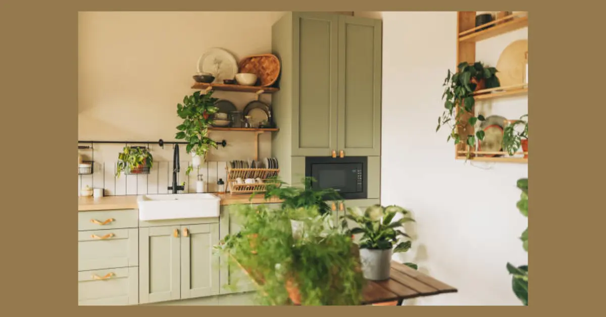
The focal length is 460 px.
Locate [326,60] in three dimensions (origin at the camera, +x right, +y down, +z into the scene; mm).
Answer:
(203, -844, 3973)

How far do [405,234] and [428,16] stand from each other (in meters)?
1.92

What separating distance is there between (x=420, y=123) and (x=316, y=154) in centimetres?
94

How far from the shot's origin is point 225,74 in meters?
4.19

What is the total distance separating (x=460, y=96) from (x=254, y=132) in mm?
2060

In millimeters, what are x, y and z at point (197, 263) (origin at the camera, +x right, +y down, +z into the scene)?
(-821, 817, 3586)

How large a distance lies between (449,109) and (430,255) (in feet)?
3.70

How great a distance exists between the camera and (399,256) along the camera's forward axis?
151 inches

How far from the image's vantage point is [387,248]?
5.84 ft

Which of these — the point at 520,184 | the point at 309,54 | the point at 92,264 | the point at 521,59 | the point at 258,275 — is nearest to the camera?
the point at 258,275

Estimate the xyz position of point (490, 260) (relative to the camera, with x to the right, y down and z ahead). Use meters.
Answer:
(1.14, 0.62, 2.79)

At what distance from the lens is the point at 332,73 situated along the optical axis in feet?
13.1

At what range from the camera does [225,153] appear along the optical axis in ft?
13.9

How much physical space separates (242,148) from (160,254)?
1.27 m

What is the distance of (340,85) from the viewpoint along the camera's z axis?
402 cm

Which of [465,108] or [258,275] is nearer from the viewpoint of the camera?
[258,275]

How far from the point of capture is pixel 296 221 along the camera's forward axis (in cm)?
169

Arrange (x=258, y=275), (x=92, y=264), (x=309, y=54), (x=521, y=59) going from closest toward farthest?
1. (x=258, y=275)
2. (x=521, y=59)
3. (x=92, y=264)
4. (x=309, y=54)

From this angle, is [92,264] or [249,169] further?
[249,169]

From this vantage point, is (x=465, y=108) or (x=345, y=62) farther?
(x=345, y=62)

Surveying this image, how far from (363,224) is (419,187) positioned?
178cm

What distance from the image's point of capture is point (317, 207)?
195 cm

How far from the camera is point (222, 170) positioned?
166 inches
